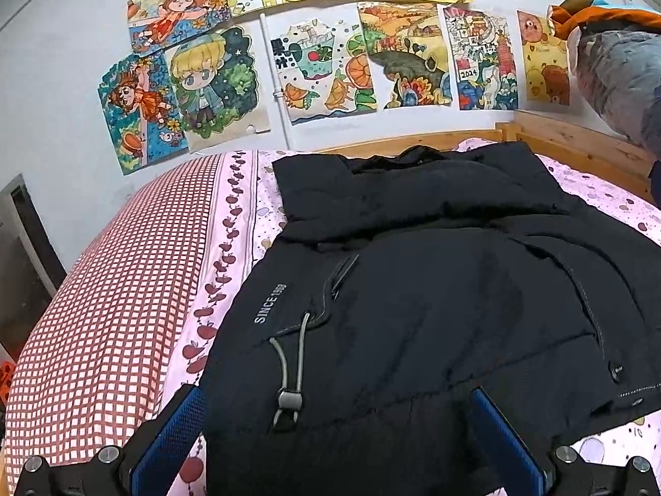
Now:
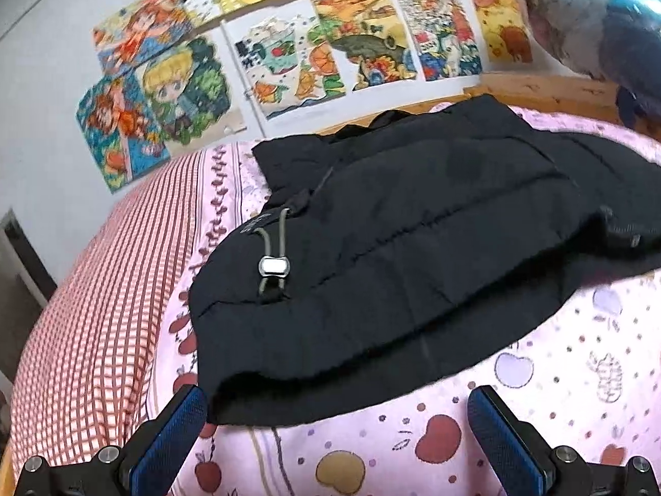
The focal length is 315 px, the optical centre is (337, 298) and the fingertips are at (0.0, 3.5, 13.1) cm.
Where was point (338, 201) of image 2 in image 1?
[361, 327]
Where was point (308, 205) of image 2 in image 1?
[330, 317]
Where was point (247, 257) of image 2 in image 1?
[262, 375]
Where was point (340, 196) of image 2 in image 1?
[363, 315]
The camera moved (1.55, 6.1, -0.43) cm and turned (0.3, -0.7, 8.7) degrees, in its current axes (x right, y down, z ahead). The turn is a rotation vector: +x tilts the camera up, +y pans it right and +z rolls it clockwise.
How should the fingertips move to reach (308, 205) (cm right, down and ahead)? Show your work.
In image 1: (330, 317)
Lens distortion: small
With the camera's turn undone = (330, 317) rotated by (-0.3, 0.7, -8.7) degrees = (337, 319)
Shift in y = 319 − 205 = 114 px
Pixels from centre = 319 − 298 = 21 px
Depth = (focal length × move down − pixels from centre × move ahead) / shift = (315 × 6.1 − 21 × (-0.43)) / 114 = (1921.5 − (-9.03)) / 114 = 1930.53 / 114 = 16.9 cm
Right of the camera ≈ -1.6 cm
Down from the camera ≈ -5.2 cm
Offset = (right, down, depth) − fingertips = (-1.6, -5.2, 16.9) − (0.0, 3.5, 13.1) = (-1.6, -8.7, 3.8) cm
Is that point where the fingertips would close? no
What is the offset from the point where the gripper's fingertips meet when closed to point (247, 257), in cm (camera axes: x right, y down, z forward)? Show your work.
In image 1: (262, 375)
Lens distortion: small
With the camera's turn undone = (262, 375) rotated by (-0.3, 0.7, -8.7) degrees = (279, 387)
Shift in y = 387 − 257 = 130 px
Pixels from centre = 387 − 298 = 89 px
Depth = (focal length × move down − pixels from centre × move ahead) / shift = (315 × 6.1 − 89 × (-0.43)) / 130 = (1921.5 − (-38.27)) / 130 = 1959.77 / 130 = 15.1 cm
Right of the camera ≈ -4.5 cm
Down from the camera ≈ -2.0 cm
Offset = (right, down, depth) − fingertips = (-4.5, -2.0, 15.1) − (0.0, 3.5, 13.1) = (-4.5, -5.5, 2.0) cm
Is that point where the fingertips would close? no
